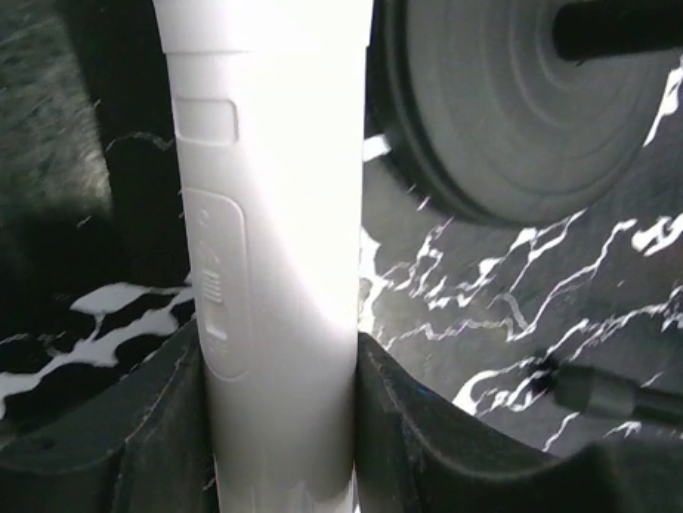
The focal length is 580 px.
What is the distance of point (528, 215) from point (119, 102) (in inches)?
4.78

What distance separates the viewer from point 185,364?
0.365 ft

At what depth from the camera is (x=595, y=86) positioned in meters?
0.184

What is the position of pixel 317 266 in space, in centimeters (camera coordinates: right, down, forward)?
(-0.5, 0.2, 10.5)

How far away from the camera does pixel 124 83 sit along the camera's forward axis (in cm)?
12.9

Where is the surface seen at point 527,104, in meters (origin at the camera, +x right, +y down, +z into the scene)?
(0.053, -0.043, 0.172)

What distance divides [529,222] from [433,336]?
0.046 meters

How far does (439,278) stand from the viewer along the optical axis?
188 mm

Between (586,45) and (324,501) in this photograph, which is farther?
(586,45)

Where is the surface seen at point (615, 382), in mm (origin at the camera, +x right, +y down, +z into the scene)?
(96, 44, 211)

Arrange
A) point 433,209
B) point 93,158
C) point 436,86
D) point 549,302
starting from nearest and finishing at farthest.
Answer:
point 93,158, point 436,86, point 433,209, point 549,302

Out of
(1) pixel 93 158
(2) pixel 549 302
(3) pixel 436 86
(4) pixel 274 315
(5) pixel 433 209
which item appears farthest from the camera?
(2) pixel 549 302

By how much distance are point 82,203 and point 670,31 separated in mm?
144

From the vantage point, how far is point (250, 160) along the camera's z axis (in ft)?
0.311

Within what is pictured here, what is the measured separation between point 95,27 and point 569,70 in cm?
13.2

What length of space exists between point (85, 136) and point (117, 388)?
61 millimetres

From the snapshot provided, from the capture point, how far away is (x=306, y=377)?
113 millimetres

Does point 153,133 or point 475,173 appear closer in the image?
point 153,133

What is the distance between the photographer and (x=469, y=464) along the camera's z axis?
6.6 cm

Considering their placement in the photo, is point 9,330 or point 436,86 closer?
point 9,330

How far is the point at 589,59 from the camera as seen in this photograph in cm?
17.9

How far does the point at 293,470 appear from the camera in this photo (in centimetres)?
12.1

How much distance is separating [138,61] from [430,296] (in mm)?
110
